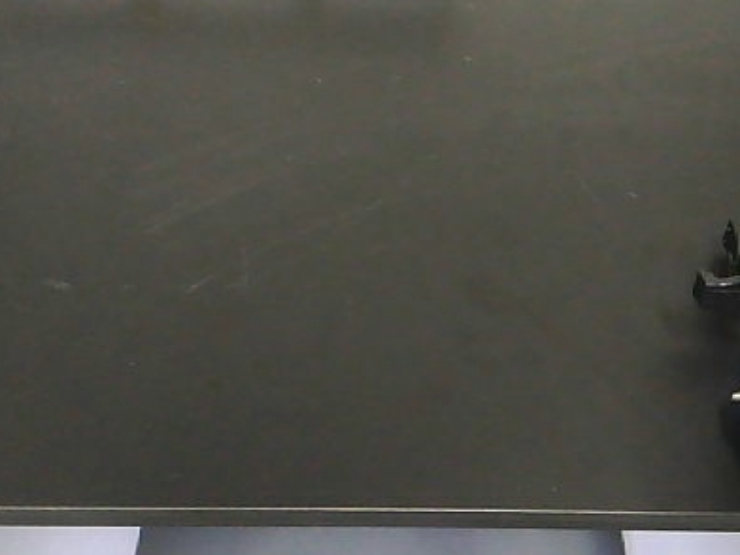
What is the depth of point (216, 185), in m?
0.73
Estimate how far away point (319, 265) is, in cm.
68.6
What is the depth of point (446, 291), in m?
0.67
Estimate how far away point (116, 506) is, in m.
0.56
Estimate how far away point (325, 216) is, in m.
0.72
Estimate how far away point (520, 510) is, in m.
0.56
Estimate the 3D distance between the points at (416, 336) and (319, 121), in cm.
23.7
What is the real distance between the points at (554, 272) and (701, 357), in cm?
11.8
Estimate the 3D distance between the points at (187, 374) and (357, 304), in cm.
12.6
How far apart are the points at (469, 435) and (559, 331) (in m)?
0.10
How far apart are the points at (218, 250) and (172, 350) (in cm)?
9.4
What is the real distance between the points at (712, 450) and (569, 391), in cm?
9.6
